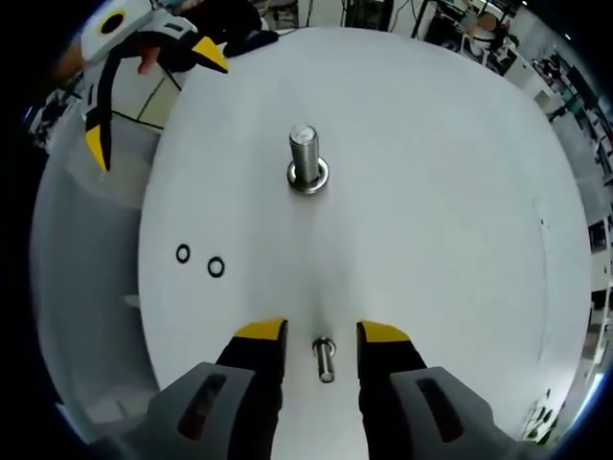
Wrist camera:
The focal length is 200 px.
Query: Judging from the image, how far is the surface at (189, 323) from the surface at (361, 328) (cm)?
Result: 16.1 cm.
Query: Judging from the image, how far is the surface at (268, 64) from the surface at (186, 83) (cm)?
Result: 15.8 cm.
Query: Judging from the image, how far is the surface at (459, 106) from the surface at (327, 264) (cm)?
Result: 32.6 cm.
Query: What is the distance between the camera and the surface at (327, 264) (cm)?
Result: 16.7 cm.
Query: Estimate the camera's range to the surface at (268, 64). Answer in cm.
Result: 23.1 cm.
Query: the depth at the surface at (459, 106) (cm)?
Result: 21.6 cm.
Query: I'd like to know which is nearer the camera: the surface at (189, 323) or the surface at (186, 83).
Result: The surface at (189, 323).
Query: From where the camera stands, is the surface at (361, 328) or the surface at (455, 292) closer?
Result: The surface at (361, 328).
